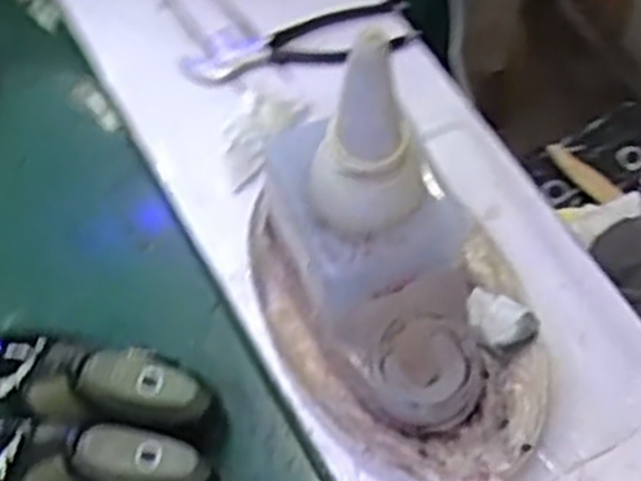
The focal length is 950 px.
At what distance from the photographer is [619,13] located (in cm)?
164.2

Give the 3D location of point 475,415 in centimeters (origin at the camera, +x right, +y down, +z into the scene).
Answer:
(10.6, 12.0, 64.4)

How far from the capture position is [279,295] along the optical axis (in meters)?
0.696

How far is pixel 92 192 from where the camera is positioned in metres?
0.826

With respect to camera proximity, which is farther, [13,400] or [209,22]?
[209,22]

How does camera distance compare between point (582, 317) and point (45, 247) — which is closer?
point (582, 317)

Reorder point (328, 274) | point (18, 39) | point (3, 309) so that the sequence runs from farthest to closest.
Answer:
point (18, 39) → point (3, 309) → point (328, 274)

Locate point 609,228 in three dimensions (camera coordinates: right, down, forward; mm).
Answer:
(250, -11, 813)

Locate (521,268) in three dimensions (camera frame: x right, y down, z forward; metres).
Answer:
(0.150, 0.021, 0.704)

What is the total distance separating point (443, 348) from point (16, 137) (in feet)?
1.457

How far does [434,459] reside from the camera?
0.624 m

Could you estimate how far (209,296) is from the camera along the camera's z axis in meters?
0.787

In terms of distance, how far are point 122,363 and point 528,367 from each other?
0.282 m

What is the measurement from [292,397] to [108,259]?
229mm

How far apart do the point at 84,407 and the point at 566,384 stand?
1.107 feet

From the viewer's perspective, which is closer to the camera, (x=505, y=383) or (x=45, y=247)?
(x=505, y=383)

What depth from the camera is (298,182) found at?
0.624m

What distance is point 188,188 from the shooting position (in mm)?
755

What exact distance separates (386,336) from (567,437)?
0.144m

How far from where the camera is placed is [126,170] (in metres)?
0.823

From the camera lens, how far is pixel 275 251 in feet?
2.336

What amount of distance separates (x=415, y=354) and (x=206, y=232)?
7.46 inches

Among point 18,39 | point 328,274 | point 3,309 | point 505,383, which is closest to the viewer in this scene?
point 328,274
